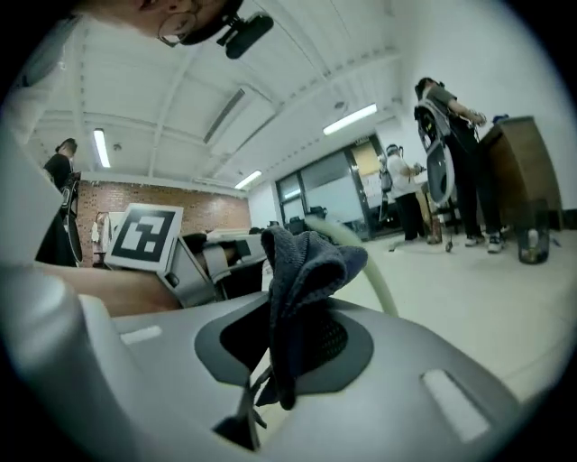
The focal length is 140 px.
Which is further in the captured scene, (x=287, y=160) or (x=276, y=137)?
(x=287, y=160)

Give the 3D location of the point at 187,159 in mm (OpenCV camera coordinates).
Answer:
(-2528, -1665, 2715)

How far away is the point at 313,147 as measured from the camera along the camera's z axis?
3.46 meters

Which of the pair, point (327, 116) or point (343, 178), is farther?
point (343, 178)

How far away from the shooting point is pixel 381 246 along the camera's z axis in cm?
189.7

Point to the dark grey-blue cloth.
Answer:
(302, 263)

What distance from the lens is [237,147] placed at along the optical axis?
2.78 metres

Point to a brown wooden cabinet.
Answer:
(518,172)

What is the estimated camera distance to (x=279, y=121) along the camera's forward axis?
2.33 meters

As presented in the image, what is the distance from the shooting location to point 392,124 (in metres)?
2.26

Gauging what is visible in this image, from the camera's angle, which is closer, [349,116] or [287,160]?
[349,116]

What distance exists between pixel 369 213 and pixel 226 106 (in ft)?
12.10

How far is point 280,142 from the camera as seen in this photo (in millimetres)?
3193

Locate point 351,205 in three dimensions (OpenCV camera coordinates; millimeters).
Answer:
(1586, -545, 3304)

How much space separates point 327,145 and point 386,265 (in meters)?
3.49

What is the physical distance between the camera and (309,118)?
8.439ft

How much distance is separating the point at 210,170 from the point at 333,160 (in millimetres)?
3540

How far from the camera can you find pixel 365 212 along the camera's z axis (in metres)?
3.08

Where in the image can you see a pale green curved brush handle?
[378, 281]

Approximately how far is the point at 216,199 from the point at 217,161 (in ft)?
4.60
